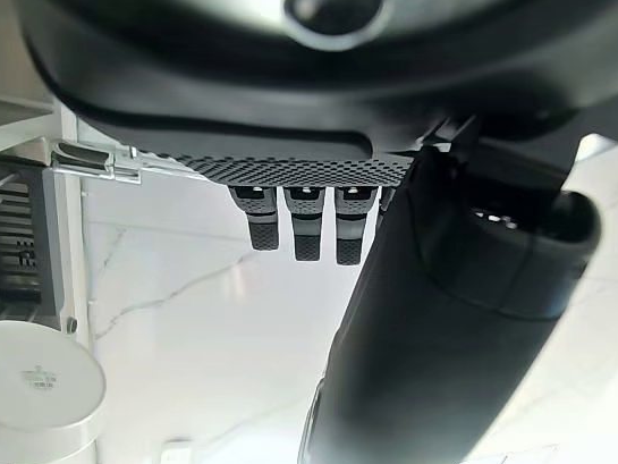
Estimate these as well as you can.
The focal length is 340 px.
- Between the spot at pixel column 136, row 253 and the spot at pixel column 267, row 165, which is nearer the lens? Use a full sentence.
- Between the spot at pixel column 267, row 165 and the spot at pixel column 136, row 253, the one closer to the camera is the spot at pixel column 267, row 165.
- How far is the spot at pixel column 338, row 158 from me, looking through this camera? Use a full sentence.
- The camera is separated from the spot at pixel column 338, row 158 by 7.2 cm.
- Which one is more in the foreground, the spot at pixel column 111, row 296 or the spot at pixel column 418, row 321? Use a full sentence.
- Between the spot at pixel column 418, row 321 and the spot at pixel column 111, row 296, the nearer to the camera turns out to be the spot at pixel column 418, row 321.
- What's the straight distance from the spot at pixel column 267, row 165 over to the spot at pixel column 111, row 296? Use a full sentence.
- Between the spot at pixel column 267, row 165 and the spot at pixel column 111, row 296, the distance is 69.4 cm.
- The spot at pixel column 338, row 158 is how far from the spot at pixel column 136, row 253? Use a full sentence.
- The real-world distance between the spot at pixel column 136, row 253 and the spot at pixel column 338, row 158 is approximately 66.3 cm.
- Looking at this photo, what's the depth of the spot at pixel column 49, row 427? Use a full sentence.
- As far as I can tell, the spot at pixel column 49, row 427 is 33.0 cm from the camera.
